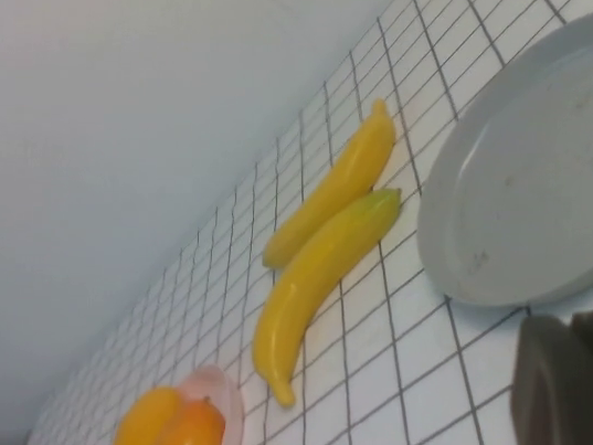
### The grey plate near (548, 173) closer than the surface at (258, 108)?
Yes.

